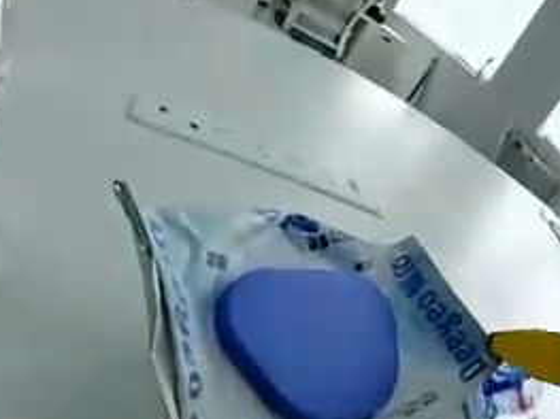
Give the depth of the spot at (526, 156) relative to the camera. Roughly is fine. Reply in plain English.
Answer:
In this image, the depth of the spot at (526, 156) is roughly 2108 mm.
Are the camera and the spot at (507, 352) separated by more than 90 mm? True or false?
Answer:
True.
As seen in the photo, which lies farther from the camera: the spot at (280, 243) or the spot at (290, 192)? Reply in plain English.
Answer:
Comparing the spot at (280, 243) with the spot at (290, 192), the object at greater depth is the spot at (290, 192).
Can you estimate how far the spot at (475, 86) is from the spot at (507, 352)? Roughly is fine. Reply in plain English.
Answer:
The real-world distance between the spot at (507, 352) and the spot at (475, 86) is approximately 1486 mm.
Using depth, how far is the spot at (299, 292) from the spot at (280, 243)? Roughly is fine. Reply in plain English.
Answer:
Between the spot at (299, 292) and the spot at (280, 243), the distance is 29 mm.
